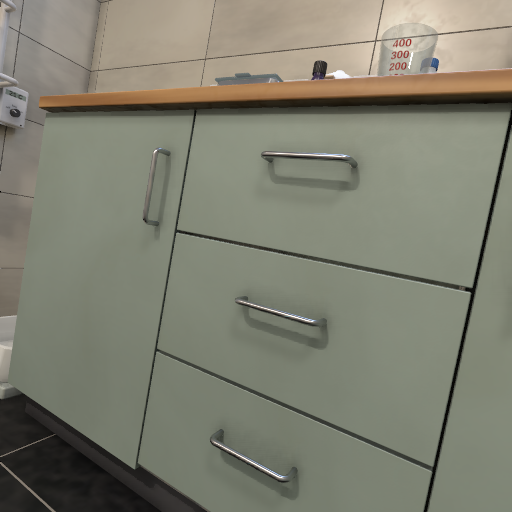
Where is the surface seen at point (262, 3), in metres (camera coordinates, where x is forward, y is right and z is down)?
(1.171, 0.021, -0.829)

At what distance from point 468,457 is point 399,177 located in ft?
1.205

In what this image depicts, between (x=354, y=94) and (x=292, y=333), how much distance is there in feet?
1.199

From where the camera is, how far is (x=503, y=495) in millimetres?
423

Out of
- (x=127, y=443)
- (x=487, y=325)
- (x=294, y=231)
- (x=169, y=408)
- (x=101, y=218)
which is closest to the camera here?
(x=487, y=325)

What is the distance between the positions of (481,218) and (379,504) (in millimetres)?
406

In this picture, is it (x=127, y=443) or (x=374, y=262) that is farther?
(x=127, y=443)

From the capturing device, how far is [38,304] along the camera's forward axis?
2.952 ft

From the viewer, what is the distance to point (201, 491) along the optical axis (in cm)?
63.5

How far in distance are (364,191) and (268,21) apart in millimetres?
933

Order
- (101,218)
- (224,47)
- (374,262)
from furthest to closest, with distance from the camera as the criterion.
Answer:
(224,47) > (101,218) > (374,262)

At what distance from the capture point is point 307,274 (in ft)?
1.815

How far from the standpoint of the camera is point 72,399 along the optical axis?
82.0 cm

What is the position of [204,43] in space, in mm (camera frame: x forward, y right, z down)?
(1283, -185, -765)

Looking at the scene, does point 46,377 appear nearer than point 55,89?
Yes

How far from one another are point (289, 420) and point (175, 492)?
0.368 meters

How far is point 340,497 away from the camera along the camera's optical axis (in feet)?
1.692

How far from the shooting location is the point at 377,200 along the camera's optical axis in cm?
50.6

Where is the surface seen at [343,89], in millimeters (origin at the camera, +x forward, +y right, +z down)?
(516, 126, -241)

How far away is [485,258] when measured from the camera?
441mm

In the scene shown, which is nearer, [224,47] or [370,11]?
[370,11]

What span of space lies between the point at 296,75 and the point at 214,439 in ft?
3.347

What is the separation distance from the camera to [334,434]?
0.523 m
